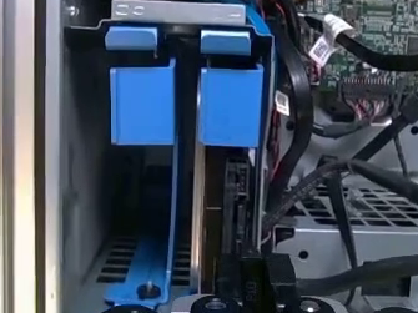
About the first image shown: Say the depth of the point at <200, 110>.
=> Around 16.5 cm.
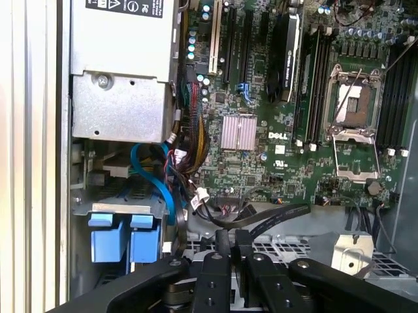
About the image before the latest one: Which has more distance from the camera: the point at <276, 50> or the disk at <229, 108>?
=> Farther: the point at <276, 50>
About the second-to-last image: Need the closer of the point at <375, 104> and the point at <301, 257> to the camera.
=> The point at <301, 257>, by the look of it.
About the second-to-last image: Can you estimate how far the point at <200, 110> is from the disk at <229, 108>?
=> Roughly 1.0 cm in a straight line.
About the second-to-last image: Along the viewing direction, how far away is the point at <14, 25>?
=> About 30.9 cm.
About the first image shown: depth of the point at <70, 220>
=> Maybe 18.9 cm.
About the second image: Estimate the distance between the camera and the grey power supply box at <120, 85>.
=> Maybe 17.8 cm.
